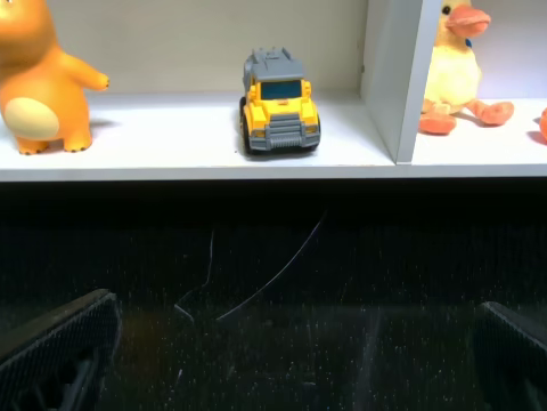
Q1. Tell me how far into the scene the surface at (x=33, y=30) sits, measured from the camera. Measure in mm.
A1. approx. 271 mm

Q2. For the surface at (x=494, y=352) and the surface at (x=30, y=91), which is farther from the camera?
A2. the surface at (x=30, y=91)

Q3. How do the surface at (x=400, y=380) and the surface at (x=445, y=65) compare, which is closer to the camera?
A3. the surface at (x=400, y=380)

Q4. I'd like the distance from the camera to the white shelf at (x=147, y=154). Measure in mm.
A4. approx. 319 mm

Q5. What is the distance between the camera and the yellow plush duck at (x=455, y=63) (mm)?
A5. approx. 328 mm

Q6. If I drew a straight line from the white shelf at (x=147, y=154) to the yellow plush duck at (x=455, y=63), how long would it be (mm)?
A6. approx. 284 mm

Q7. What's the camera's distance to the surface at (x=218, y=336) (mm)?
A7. approx. 272 mm

